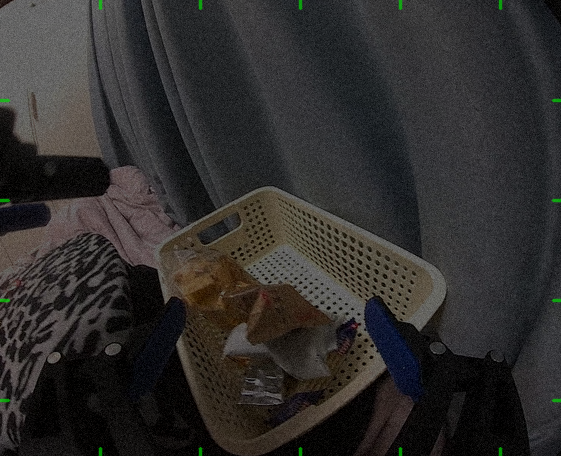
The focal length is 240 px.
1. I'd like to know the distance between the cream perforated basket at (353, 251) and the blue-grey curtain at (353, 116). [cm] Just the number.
13.3
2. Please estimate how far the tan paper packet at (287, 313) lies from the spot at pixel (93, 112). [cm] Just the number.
141.5
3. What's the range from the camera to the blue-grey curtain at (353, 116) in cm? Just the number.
19.1
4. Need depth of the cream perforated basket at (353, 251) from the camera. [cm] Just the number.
23.5
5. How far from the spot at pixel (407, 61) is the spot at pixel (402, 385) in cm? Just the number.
16.4
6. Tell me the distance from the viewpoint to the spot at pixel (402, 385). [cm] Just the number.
6.3
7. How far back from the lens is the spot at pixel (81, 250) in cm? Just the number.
26.9
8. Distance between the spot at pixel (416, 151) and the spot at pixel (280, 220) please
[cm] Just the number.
24.9
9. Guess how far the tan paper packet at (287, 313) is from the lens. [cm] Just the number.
16.3
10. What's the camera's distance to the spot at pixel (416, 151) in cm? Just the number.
14.0
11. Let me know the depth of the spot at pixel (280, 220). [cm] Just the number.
36.6
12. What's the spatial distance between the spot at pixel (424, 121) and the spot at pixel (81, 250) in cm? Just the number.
43.5
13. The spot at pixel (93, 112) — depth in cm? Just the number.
87.2
